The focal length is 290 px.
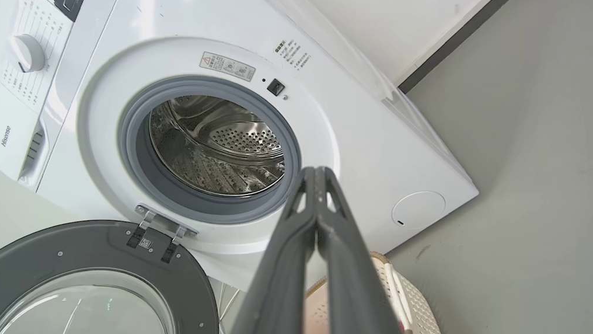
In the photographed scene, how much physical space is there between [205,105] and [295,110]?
49.9cm

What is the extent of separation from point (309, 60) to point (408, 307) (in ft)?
1.360

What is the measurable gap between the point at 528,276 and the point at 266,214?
500 mm

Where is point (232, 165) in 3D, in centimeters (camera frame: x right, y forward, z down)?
(-22.9, 103.4, -0.7)

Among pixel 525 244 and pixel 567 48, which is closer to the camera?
pixel 525 244

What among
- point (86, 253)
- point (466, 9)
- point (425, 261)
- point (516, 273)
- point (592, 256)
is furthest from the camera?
point (466, 9)

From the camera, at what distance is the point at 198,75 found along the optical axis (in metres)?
0.466

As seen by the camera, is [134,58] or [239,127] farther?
[239,127]

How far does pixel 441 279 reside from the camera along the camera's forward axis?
582mm

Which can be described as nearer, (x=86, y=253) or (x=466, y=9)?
(x=86, y=253)

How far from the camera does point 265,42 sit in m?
0.409

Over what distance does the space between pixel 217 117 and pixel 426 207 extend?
670mm

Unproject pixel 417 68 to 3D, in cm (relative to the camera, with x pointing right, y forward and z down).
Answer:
(43.3, 99.9, -35.4)

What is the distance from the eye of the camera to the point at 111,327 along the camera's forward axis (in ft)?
1.780

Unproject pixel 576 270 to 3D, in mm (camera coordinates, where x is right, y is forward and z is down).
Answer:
(429, 407, 160)

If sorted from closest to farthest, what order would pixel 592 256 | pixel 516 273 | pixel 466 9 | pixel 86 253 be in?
pixel 592 256
pixel 516 273
pixel 86 253
pixel 466 9

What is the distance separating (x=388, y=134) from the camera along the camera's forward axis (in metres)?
0.493

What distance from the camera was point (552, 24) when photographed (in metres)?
0.671

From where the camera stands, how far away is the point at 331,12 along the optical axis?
0.913 metres

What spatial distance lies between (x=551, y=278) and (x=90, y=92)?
2.649ft

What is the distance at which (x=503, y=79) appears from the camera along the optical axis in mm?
715

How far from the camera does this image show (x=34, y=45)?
1.422ft

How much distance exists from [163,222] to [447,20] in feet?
3.397
